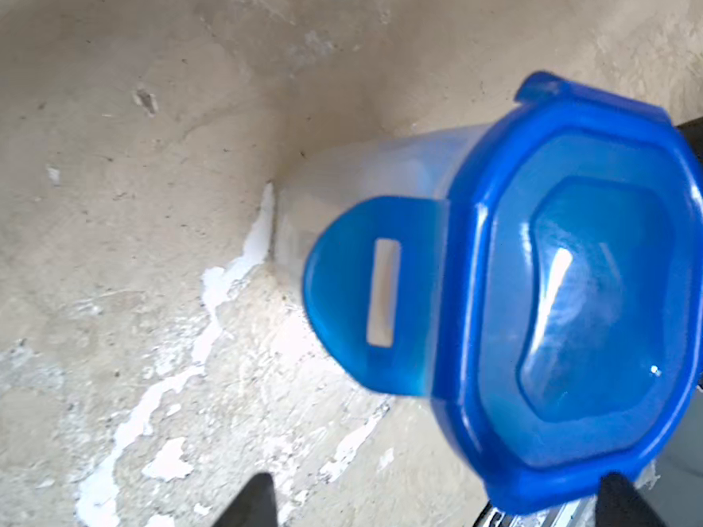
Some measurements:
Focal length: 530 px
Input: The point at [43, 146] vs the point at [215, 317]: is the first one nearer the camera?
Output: Yes
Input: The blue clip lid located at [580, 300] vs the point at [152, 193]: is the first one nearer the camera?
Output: Yes
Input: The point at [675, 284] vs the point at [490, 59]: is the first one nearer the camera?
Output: Yes
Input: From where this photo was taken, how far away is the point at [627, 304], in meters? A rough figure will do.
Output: I'd say 0.11 m.
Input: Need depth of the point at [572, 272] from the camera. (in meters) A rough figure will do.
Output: 0.11 m, roughly.
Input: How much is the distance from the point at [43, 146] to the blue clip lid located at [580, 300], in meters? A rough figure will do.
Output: Just about 0.18 m.
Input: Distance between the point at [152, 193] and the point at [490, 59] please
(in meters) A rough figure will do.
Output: approx 0.17 m
